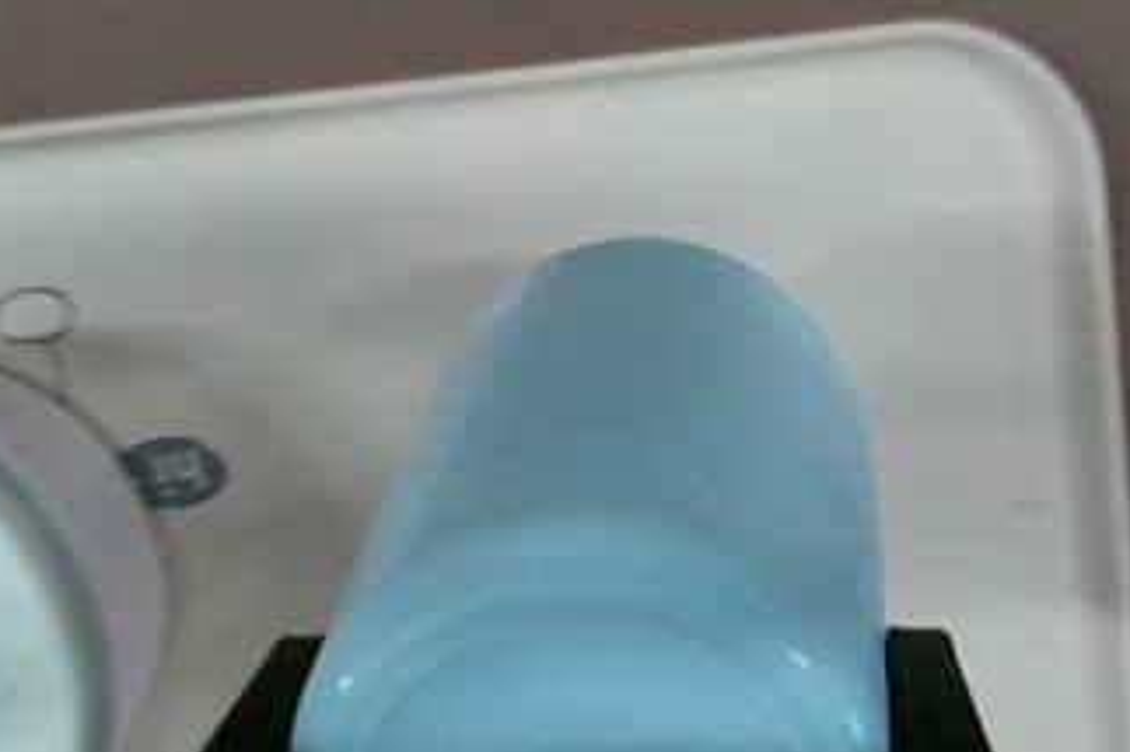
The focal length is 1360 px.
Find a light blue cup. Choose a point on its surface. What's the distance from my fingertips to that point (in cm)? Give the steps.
Where the fingertips would meet: pixel (615, 692), depth ≈ 16.4 cm
Light blue cup: pixel (592, 743), depth ≈ 12.2 cm
Ahead = object depth - fingertip depth = 12.2 - 16.4 = -4.2 cm
Right of the fingertips ≈ 0.1 cm
Down from the fingertips ≈ -1.2 cm
Straight-line distance = sqrt(ahead^2 + right^2 + down^2) = sqrt((-4.2)^2 + 0.1^2 + (-1.2)^2) = 4.4 cm
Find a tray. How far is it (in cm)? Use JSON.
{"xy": [250, 285], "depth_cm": 28.6}
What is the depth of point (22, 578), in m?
0.233
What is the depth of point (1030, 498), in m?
0.282
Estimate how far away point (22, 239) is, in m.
0.288
